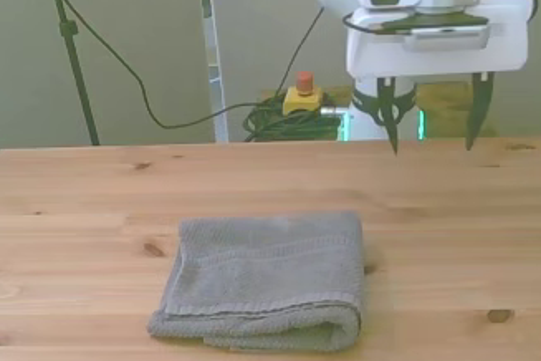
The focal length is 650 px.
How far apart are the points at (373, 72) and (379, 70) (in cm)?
0.7
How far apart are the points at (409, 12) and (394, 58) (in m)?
0.052
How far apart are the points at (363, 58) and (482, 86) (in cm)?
13.9
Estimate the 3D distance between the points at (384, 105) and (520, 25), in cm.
16.5
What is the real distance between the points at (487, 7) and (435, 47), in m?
0.065
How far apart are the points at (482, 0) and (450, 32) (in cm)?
4.5
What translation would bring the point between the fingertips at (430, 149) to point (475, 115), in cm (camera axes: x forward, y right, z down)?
-3.4, 4.4, -3.8
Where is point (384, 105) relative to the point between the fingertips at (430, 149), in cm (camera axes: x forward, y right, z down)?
-3.4, -6.0, -4.9
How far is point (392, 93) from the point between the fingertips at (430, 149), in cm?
9.0
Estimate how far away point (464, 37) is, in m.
0.698
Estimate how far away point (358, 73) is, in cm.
72.0
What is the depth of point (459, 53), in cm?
70.5
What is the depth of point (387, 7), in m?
0.671
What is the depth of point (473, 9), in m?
0.683
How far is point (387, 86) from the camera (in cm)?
73.3
